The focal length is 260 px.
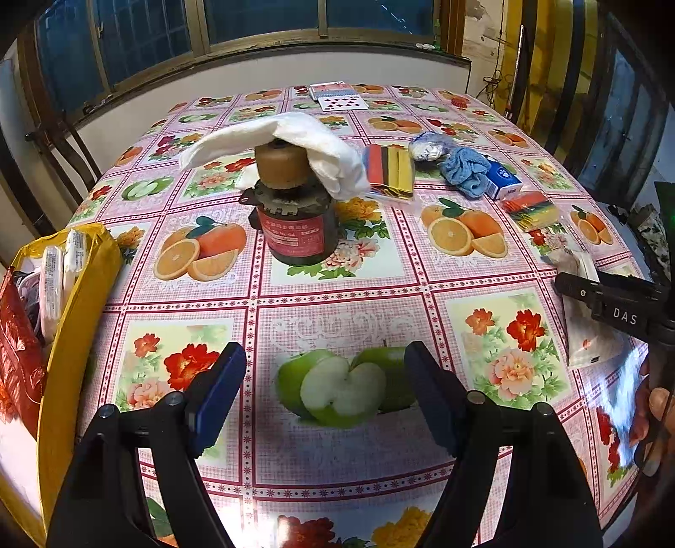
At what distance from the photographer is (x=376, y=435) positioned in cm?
12.3

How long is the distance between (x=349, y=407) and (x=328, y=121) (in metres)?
0.408

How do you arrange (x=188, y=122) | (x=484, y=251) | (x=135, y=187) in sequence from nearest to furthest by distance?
(x=484, y=251), (x=135, y=187), (x=188, y=122)

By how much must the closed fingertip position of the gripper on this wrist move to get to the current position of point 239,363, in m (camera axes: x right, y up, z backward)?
(-0.038, -0.005, 0.022)

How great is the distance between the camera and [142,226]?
23.8 cm

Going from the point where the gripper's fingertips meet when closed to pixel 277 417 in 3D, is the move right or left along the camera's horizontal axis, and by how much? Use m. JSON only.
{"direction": "left", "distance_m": 0.027}

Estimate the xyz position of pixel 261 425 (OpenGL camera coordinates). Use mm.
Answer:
(-36, -85, -128)

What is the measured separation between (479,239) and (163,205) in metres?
0.340

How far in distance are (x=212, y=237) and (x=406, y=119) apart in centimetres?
38.5

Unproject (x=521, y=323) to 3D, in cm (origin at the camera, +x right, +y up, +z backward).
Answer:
(15.3, -3.7, -15.7)

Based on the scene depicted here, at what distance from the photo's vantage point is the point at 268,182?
0.139 meters

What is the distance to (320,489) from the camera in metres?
0.104

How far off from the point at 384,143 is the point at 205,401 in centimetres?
34.9

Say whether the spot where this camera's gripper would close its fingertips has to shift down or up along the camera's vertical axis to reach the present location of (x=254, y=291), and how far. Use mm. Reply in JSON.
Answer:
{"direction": "up", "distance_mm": 24}

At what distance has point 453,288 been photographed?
0.179 meters

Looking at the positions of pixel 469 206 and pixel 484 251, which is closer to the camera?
pixel 484 251

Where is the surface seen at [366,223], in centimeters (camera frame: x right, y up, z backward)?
(3.7, 4.6, -22.2)

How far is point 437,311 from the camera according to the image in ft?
0.554

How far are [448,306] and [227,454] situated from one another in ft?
0.570

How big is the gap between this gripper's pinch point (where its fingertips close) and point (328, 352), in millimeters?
28

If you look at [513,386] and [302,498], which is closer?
[302,498]

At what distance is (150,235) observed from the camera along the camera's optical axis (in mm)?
230

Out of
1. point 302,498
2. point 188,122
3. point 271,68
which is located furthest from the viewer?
point 271,68

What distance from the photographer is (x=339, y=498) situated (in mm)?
100

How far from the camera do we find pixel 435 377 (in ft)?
0.278

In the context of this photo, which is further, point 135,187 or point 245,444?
point 135,187

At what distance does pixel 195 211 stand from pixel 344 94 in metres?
0.405
